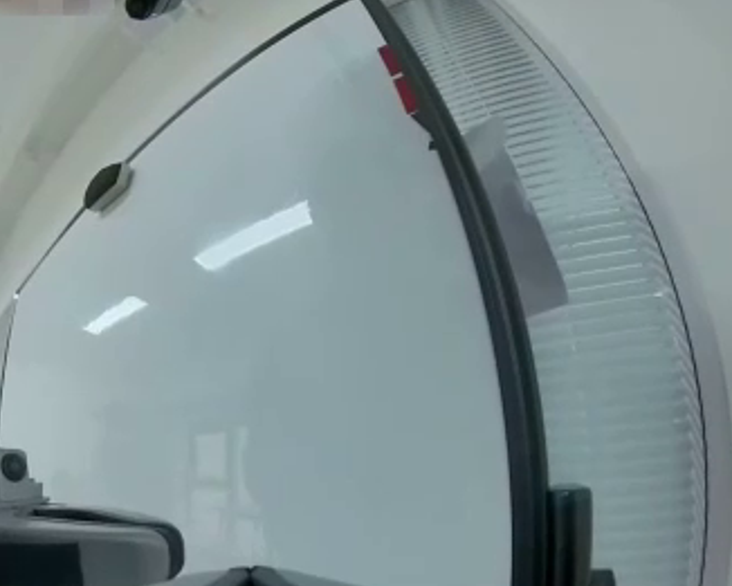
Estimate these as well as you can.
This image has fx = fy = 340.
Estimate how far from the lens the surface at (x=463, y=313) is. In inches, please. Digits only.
8.6
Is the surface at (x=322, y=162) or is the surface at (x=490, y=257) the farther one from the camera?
surface at (x=322, y=162)
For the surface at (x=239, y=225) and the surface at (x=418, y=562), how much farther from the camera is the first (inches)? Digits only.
6.6
